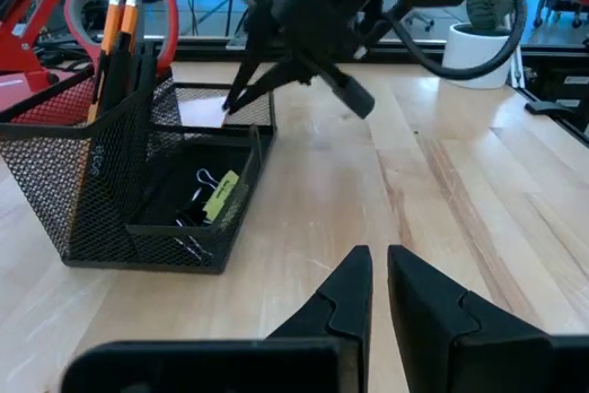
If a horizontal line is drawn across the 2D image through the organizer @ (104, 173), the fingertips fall below it.
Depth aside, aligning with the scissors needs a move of 196 millimeters to the left and 82 millimeters up.
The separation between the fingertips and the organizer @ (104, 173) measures 165 millimeters.
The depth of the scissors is 249 millimeters.
